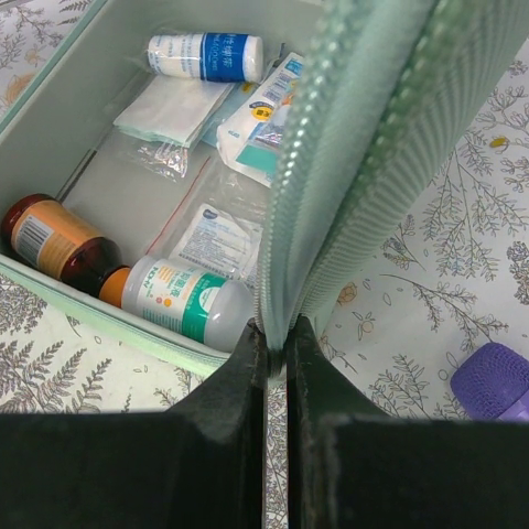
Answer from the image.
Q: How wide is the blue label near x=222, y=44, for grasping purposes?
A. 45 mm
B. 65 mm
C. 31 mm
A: C
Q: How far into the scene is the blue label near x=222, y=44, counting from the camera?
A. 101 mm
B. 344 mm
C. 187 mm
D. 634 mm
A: B
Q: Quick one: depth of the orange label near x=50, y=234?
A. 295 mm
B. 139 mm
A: A
